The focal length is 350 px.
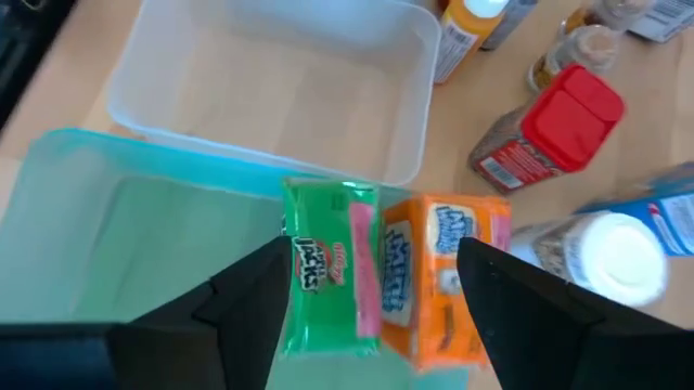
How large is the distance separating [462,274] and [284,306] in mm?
52

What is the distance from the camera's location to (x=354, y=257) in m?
0.136

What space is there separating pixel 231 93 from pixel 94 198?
0.396 feet

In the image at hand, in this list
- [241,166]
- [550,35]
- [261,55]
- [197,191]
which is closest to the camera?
[241,166]

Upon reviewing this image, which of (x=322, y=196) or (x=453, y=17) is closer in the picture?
(x=322, y=196)

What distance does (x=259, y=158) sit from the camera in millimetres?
199

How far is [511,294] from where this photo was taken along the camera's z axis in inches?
3.06

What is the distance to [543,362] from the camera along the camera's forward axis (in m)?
0.068

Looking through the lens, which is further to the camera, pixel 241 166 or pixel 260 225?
pixel 260 225

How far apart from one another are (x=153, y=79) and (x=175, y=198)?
8.9cm

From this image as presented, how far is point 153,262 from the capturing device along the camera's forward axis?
0.797 ft

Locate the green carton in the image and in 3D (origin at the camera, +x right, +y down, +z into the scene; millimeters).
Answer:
(329, 284), at (-6, 34, 132)

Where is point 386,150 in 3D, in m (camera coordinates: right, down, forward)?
(0.033, -0.034, 0.281)

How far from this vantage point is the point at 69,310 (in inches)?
8.71

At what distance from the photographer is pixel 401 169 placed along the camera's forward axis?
0.261m

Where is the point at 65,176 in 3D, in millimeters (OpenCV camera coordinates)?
(-155, -9, 193)

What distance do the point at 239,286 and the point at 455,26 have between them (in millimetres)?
231

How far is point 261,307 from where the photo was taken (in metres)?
0.078

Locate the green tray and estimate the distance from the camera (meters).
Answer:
[131,217], 0.247 meters
